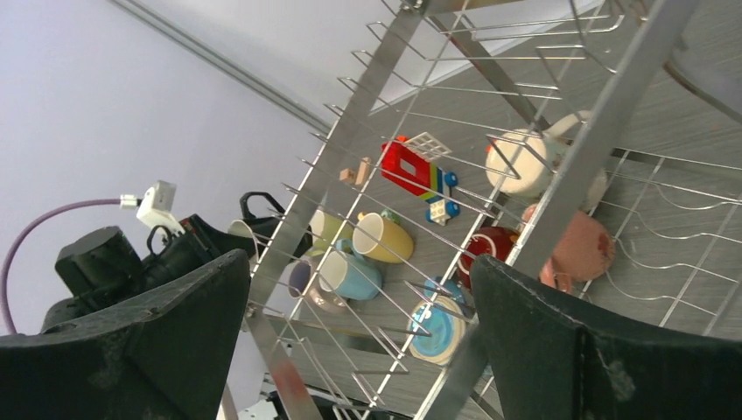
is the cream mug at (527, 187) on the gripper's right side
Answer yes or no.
yes
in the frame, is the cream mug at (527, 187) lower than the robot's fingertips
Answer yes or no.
no
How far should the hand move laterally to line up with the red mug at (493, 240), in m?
right: 0.164 meters
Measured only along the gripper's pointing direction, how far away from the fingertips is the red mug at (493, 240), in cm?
20.0 centimeters
